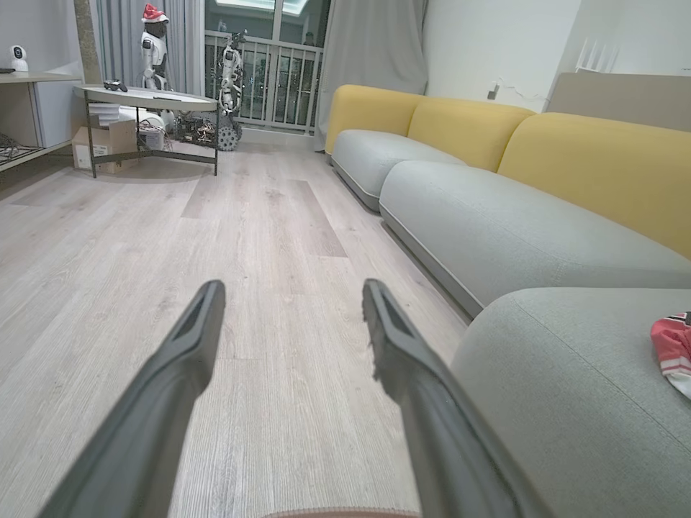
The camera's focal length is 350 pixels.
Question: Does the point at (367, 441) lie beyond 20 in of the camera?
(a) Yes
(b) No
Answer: (a) Yes

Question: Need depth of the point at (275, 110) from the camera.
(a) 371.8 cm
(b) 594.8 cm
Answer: (a) 371.8 cm

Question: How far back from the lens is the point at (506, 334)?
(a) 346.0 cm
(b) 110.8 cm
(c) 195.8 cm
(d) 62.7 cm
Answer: (d) 62.7 cm

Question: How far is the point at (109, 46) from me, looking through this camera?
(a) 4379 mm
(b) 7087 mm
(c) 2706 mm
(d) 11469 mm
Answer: (c) 2706 mm

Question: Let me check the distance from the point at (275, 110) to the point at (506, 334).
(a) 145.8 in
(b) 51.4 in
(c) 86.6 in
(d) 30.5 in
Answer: (a) 145.8 in

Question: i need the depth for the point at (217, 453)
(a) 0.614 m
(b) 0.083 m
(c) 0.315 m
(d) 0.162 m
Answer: (a) 0.614 m

